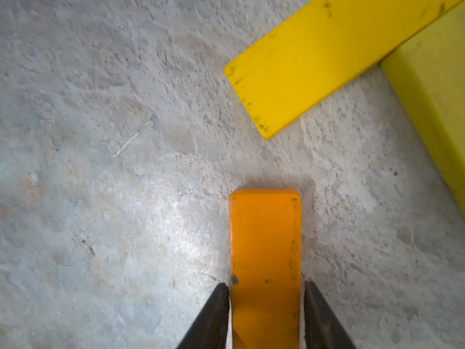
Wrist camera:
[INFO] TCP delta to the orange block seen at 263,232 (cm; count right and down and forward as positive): [0.0, -3.2, 0.0]
